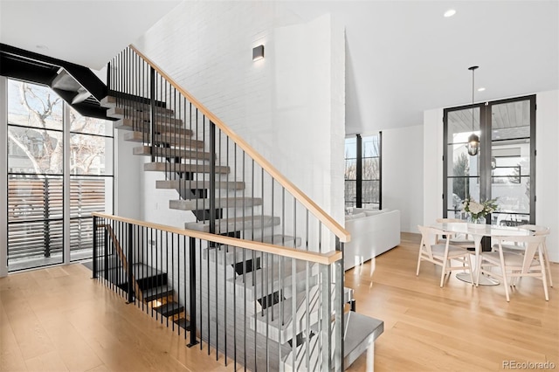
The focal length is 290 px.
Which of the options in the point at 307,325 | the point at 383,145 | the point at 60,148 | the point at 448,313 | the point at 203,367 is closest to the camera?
the point at 307,325

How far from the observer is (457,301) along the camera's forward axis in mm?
3443

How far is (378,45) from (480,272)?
11.8 feet

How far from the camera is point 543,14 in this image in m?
3.27

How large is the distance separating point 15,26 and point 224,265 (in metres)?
3.17

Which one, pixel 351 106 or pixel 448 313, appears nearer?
pixel 448 313

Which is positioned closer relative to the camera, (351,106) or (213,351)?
(213,351)

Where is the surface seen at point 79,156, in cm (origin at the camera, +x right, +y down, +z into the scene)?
(-387, -57, 568)

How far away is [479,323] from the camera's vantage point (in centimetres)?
291

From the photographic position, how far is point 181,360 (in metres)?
2.20

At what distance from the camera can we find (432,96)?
18.7ft

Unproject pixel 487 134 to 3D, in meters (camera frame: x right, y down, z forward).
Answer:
(4.10, -1.02, 5.76)

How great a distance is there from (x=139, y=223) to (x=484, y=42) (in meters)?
4.76

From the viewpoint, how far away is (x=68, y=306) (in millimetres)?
3141

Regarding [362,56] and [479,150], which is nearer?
[362,56]

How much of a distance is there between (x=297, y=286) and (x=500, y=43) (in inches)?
160

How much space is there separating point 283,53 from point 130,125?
2.15 metres

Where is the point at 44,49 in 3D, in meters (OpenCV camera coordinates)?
(-2.77, -1.61, 3.46)

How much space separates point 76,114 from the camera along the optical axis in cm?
560

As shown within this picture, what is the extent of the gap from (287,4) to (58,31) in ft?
8.02

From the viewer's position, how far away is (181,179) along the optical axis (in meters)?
3.29

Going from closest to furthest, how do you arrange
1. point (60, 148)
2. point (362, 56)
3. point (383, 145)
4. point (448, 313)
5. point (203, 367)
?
point (203, 367) → point (448, 313) → point (362, 56) → point (60, 148) → point (383, 145)

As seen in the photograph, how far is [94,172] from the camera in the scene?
5938 millimetres
